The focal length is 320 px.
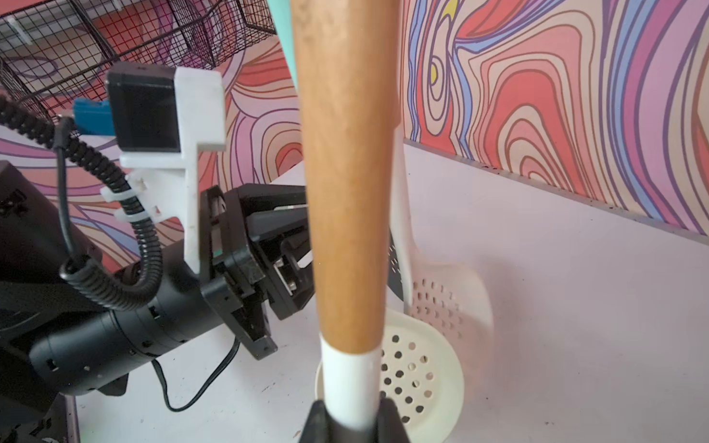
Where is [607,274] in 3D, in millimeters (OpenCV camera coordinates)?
(317, 63, 410)

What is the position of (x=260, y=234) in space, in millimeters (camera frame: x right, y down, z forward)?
(-52, 7, 176)

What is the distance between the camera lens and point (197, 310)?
188mm

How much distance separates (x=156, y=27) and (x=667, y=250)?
2.673 ft

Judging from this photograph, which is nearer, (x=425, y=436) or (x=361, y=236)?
(x=361, y=236)

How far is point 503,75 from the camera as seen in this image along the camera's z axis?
21.17 inches

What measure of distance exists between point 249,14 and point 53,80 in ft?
1.09

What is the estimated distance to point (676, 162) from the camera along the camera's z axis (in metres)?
0.43

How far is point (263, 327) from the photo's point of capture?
7.39 inches

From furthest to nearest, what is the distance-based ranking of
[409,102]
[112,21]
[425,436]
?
[409,102] > [112,21] > [425,436]

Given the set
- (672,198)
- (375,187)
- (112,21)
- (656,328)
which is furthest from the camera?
(112,21)

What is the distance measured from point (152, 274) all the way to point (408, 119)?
66.4 cm

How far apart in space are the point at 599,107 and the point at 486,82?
171 mm

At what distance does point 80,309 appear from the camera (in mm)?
168

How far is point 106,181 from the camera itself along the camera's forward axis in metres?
0.15

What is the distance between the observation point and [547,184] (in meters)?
0.57

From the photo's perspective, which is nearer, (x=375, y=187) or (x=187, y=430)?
(x=375, y=187)

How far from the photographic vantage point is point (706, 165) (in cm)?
40.8

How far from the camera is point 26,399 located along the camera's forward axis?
181mm

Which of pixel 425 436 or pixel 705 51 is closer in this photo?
pixel 425 436

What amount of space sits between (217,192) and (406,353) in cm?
16.5

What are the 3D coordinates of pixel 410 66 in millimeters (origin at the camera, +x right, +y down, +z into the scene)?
(112, -291, 665)

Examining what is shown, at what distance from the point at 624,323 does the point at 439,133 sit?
45.2 cm
